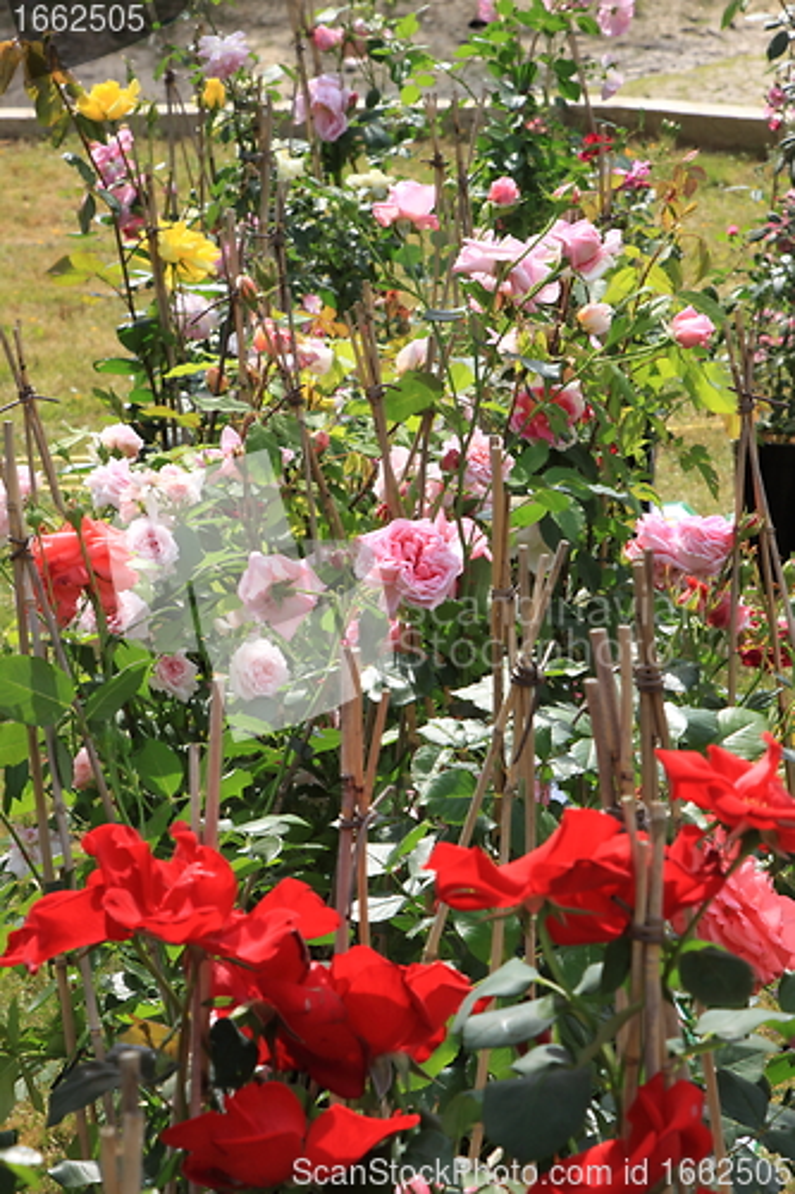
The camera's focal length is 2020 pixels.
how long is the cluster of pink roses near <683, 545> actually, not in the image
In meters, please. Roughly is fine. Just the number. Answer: 0.1
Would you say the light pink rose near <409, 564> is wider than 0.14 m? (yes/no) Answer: no
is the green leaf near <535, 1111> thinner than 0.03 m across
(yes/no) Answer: no
